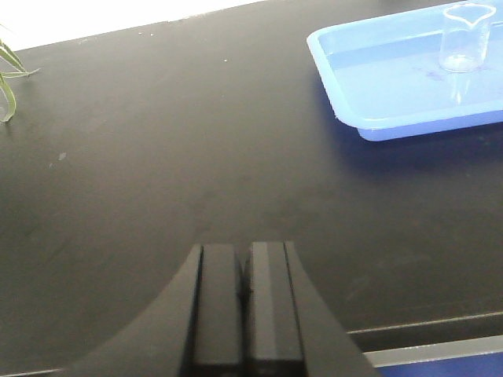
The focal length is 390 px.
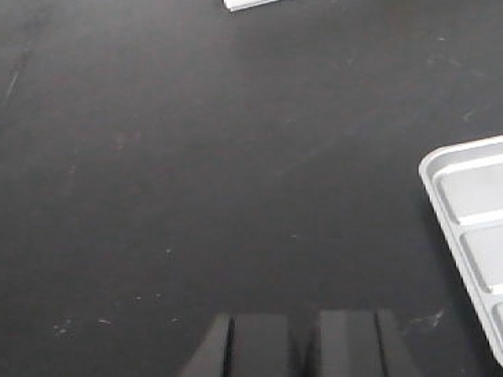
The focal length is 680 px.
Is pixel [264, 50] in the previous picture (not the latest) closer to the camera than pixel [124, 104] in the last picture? No
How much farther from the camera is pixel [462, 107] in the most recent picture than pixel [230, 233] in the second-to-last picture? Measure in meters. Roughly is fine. 0.08m
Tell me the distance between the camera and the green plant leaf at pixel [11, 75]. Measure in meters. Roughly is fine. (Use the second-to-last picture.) 0.70m
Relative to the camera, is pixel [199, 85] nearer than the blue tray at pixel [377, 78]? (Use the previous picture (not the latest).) No
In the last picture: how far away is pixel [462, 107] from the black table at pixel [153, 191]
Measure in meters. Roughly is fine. 0.19m
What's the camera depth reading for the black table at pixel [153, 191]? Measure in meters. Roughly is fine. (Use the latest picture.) 0.39m
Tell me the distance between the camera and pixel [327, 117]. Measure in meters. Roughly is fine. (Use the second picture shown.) 0.41m
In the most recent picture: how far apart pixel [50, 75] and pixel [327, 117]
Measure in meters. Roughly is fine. 0.26m
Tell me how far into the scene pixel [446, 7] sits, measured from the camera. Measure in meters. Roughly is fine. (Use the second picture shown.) 0.49m
